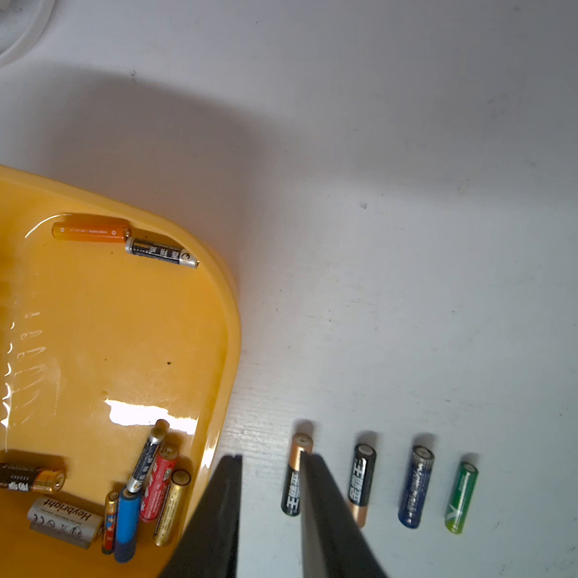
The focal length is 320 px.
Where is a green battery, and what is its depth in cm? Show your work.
Position in the image: (460, 502)
Edge pixels: (451, 532), (470, 464)
Apparent size = √((470 - 451)² + (532 - 464)²) = 71 px
Physical size ≈ 4.6 cm
Distance from the camera = focal length · physical size / apparent size = 320 · 4.6 / 71 = 20.7 cm
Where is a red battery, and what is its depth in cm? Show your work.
Position in the image: (158, 480)
Edge pixels: (146, 521), (168, 444)
Apparent size = √((168 - 146)² + (521 - 444)²) = 80 px
Physical size ≈ 5.2 cm
Distance from the camera = focal length · physical size / apparent size = 320 · 5.2 / 80 = 20.8 cm
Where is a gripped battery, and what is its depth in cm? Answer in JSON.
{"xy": [302, 444], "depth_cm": 20.4}
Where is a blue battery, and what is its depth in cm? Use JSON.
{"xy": [129, 504], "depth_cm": 21.4}
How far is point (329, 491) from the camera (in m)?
0.076
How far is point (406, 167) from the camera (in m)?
0.184
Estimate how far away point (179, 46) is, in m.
0.180
